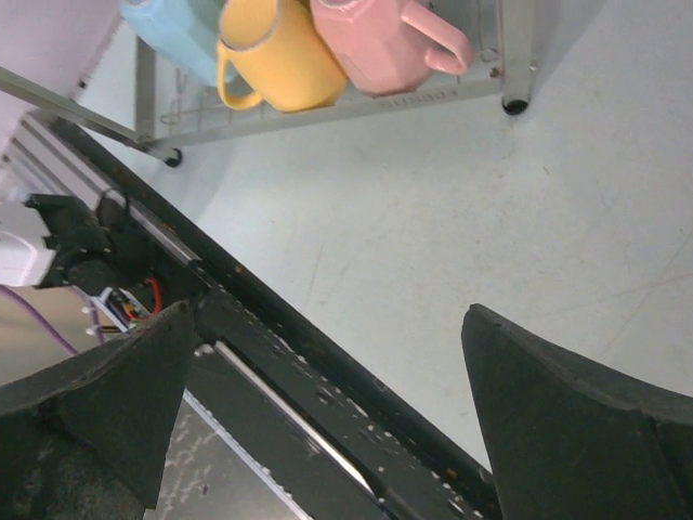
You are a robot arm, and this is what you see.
The camera depth at the point at (193,28) is 15.7 inches.
The point at (413,323) lies at roughly 17.5 inches from the camera.
The point at (654,42) and the point at (24,28) differ in depth, and the closer of them is the point at (654,42).
Looking through the camera, the point at (629,304) is about 15.2 inches away.
The camera is separated from the point at (645,378) by 14.8 inches.
The estimated distance from the point at (645,378) to the point at (24,28) is 31.3 inches.
Straight-line distance, the point at (654,42) to the point at (629,304): 8.6 inches.
Looking through the camera, the point at (587,139) is about 15.9 inches away.
